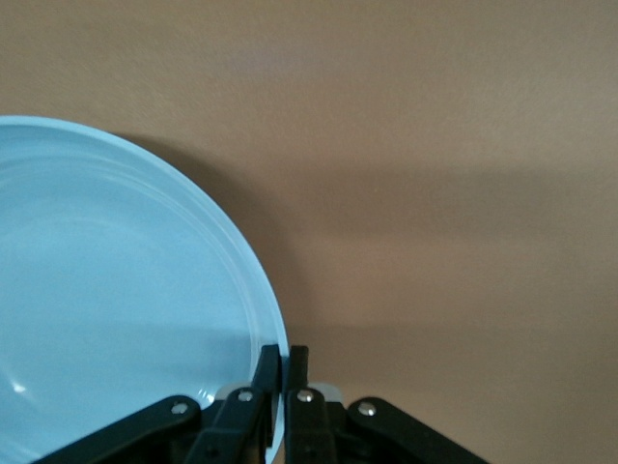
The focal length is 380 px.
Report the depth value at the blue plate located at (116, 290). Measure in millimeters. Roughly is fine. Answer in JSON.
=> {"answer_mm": 164}
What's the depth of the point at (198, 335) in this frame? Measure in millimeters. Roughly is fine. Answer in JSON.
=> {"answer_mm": 168}
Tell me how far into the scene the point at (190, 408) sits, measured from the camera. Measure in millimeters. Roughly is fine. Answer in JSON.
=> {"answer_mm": 110}
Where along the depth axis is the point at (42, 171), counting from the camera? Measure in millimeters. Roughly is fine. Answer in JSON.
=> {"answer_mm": 148}
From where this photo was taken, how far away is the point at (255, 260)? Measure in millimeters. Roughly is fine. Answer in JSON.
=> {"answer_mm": 148}
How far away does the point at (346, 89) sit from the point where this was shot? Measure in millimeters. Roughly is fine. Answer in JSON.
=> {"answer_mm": 159}
